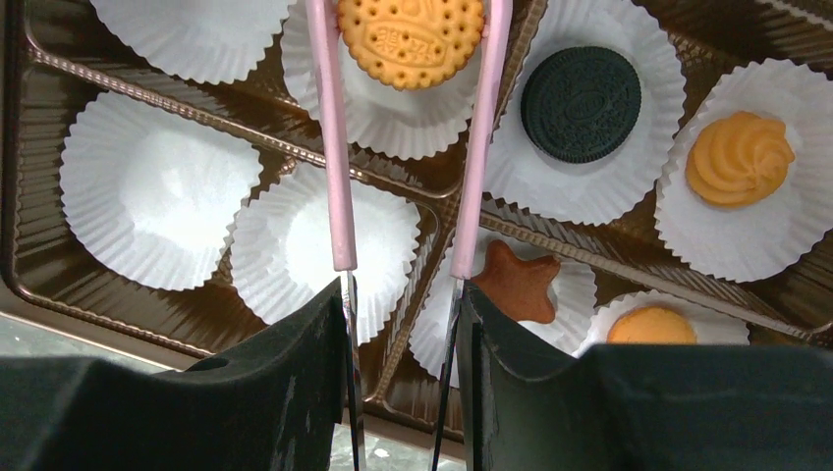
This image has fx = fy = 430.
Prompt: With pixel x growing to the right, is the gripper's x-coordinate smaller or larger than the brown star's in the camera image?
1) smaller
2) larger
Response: 1

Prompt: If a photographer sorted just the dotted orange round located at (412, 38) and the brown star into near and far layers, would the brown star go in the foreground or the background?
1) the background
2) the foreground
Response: 1

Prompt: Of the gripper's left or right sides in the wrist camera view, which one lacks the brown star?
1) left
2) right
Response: 1

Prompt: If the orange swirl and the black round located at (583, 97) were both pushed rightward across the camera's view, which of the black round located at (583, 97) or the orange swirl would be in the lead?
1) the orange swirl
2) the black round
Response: 1

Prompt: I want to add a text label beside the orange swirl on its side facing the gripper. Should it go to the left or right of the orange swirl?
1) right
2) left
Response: 2

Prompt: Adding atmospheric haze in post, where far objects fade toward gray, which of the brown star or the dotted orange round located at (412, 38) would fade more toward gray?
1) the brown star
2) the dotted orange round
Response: 1

